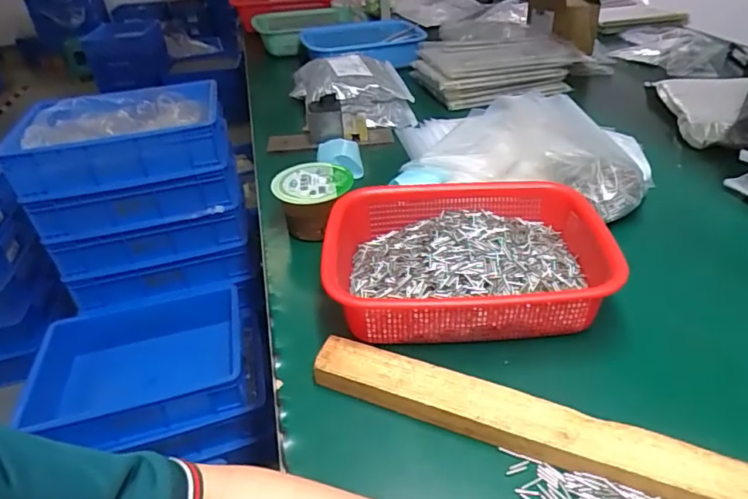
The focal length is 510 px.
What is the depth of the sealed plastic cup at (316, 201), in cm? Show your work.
Edge pixels: (270, 186), (353, 186)
True size ~ 10.7 cm
Apparent size = 353 - 270 = 83 px
Depth = focal length * true size / apparent size = 510 * 10.7 / 83 = 65.7 cm
